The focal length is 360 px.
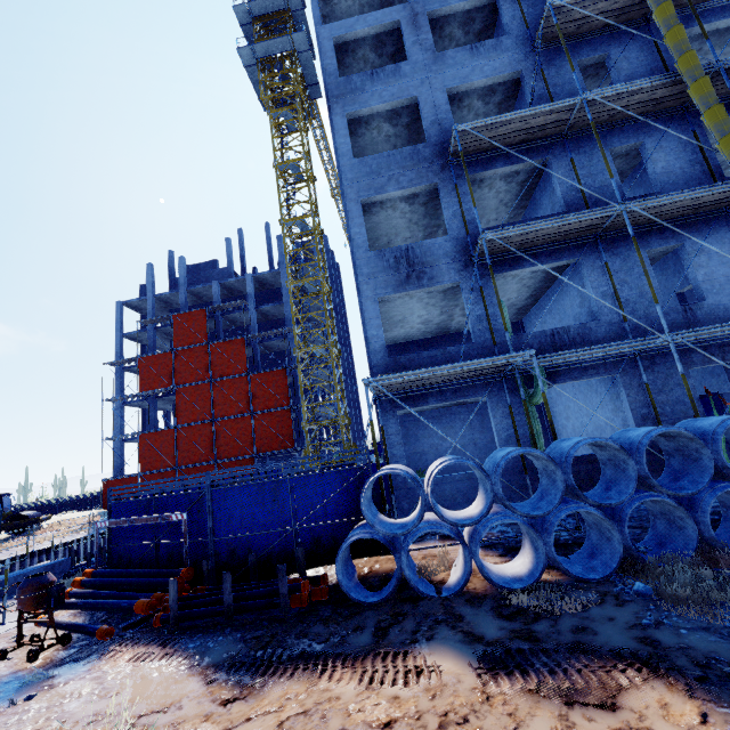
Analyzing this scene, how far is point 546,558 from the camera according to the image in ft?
20.5

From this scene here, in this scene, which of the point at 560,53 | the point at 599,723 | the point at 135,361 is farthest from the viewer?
the point at 135,361

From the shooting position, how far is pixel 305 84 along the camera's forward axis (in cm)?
3244

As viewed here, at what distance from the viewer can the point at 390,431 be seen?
38.6 ft

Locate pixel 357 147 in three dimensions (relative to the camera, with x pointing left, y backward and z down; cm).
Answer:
(34, -1692, -1007)

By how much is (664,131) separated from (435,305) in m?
9.59

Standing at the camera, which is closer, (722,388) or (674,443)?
(674,443)

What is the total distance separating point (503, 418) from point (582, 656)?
756cm

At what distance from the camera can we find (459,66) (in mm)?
14344

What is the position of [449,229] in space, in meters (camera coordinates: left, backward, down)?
(-3.02, -12.96, -4.80)

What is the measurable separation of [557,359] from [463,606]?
733cm

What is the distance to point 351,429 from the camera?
4388 cm

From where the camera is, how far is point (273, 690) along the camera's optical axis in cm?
467

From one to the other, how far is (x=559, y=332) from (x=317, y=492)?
8972 millimetres

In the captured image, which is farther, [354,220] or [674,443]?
[354,220]

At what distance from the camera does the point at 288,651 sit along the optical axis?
555 cm

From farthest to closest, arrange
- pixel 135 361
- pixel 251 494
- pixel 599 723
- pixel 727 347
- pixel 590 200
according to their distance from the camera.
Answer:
pixel 135 361, pixel 590 200, pixel 727 347, pixel 251 494, pixel 599 723

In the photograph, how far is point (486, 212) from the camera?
54.4 ft

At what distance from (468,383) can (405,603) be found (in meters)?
6.79

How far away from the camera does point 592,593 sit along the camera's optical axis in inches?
217

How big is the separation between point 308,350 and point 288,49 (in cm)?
2511

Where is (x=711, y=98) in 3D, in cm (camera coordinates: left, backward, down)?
(-956, -1008, -735)

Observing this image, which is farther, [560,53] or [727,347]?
[560,53]
